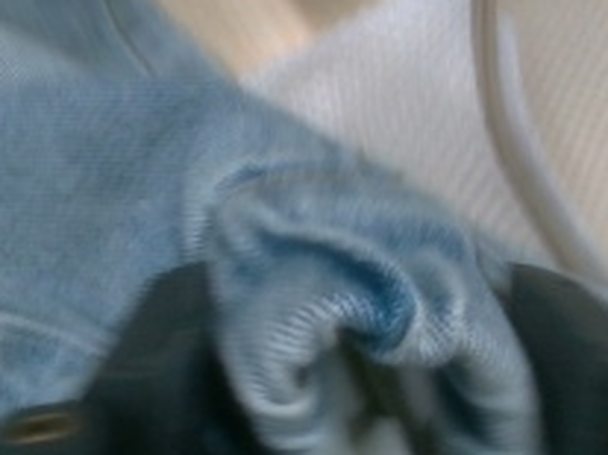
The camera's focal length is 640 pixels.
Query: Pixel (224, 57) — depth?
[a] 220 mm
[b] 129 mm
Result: a
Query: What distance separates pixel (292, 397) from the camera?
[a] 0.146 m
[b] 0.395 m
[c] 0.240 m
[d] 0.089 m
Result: d
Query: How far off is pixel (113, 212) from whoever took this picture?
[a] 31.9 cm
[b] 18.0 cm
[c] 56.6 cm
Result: b
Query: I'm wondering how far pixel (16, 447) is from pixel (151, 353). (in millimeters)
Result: 19 mm
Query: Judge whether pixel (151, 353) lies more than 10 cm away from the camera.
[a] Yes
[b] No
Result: b
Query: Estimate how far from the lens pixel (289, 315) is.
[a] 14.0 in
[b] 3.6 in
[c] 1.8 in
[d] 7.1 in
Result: b
